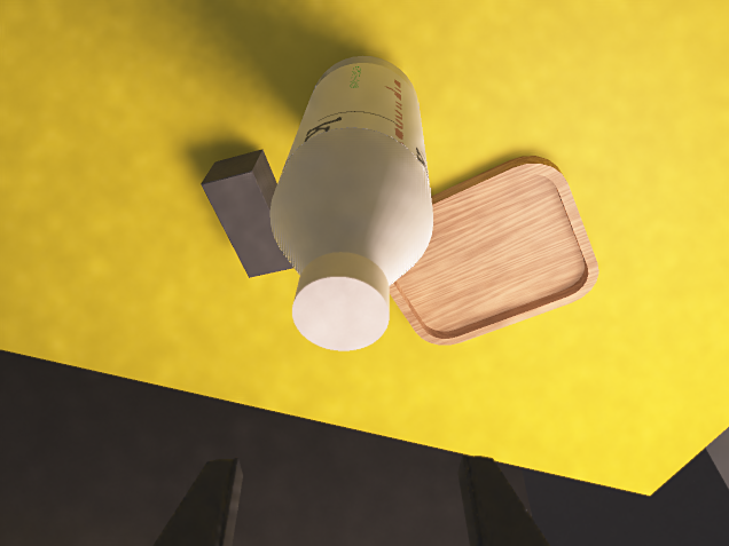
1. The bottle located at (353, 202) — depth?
About 17.8 centimetres.
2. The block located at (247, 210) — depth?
About 31.6 centimetres.
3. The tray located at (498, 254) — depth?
About 36.2 centimetres.
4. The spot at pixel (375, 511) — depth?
About 67.4 centimetres.
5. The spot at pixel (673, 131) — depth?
About 31.0 centimetres.
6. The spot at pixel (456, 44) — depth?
About 28.6 centimetres.
